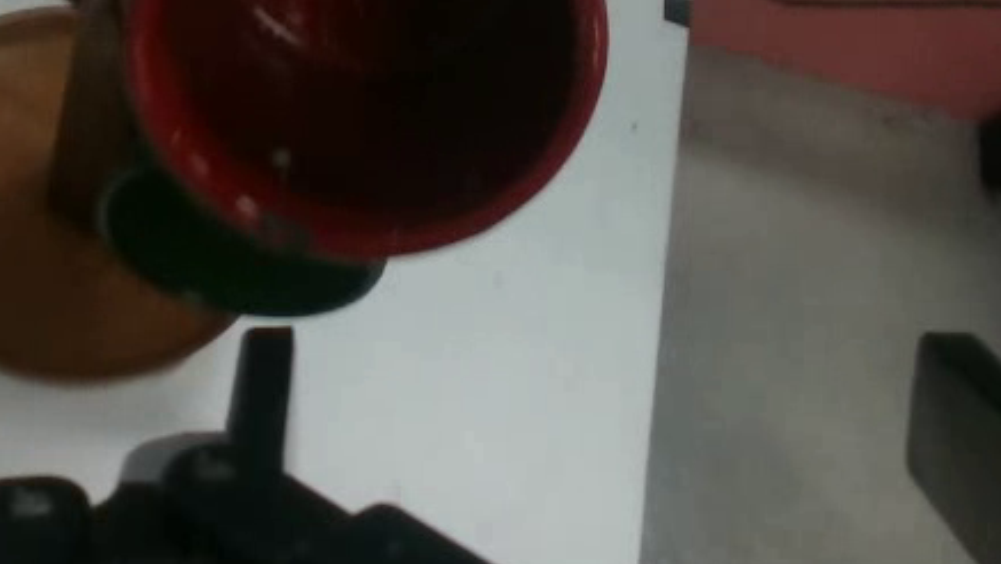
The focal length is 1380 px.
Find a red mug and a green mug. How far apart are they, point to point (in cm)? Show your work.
Red mug: at (365, 17), depth ≈ 37.5 cm
Green mug: at (232, 260), depth ≈ 43.8 cm
Difference in the image plane ≈ 8.4 cm
Depth difference = 43.8 - 37.5 = 6.3 cm
Straight-line distance = sqrt(difference in the image plane^2 + depth difference^2) = sqrt(8.4^2 + 6.3^2) = 10.5 cm
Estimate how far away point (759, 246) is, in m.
1.32
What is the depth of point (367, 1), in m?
0.37
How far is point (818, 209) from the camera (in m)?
1.35
